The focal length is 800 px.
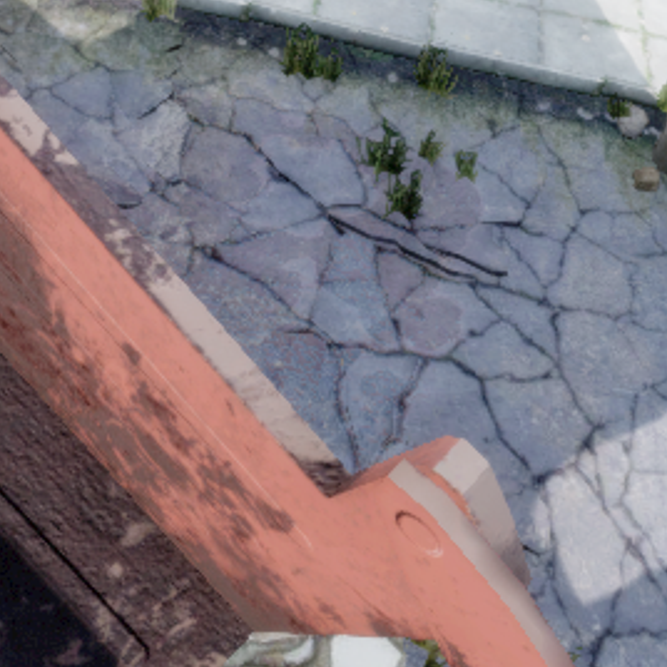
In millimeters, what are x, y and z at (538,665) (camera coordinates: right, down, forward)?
(314, 506, 1163)

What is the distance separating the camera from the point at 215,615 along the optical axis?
2.65m

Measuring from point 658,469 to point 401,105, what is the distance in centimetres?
342

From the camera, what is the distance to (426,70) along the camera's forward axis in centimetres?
641

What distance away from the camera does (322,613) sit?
1.97 meters

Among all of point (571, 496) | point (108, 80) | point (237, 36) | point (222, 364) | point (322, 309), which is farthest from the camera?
point (237, 36)

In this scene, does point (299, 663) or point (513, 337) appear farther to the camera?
point (513, 337)

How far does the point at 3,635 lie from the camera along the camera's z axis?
7.95 ft

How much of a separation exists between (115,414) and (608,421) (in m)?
3.68

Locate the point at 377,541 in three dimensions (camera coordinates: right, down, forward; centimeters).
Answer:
(8, 38, 143)

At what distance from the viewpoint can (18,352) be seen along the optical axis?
2.50m

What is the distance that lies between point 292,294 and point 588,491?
7.34 feet

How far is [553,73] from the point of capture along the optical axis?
21.8 ft

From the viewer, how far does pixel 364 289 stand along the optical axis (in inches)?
208

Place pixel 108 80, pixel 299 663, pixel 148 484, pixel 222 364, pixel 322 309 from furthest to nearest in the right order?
1. pixel 108 80
2. pixel 322 309
3. pixel 299 663
4. pixel 148 484
5. pixel 222 364

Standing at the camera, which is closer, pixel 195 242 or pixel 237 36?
pixel 195 242

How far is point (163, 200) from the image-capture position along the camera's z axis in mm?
5553

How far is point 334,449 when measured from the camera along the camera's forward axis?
465 centimetres

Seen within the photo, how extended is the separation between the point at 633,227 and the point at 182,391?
16.8ft

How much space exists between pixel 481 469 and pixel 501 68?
6172 mm

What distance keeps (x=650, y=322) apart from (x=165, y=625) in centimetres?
414

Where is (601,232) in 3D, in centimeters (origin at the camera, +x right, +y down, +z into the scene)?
(203, -74, 589)

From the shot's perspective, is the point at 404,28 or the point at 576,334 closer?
the point at 576,334
